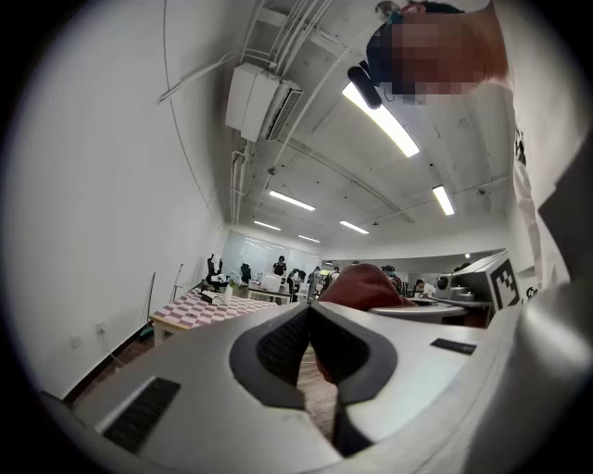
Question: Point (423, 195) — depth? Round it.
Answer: 2.5 m.

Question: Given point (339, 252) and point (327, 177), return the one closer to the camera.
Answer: Point (327, 177).

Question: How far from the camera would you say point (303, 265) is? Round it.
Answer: 4.9 m.

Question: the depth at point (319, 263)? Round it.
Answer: 5.0 m.

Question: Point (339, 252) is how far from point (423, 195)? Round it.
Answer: 3.1 m.

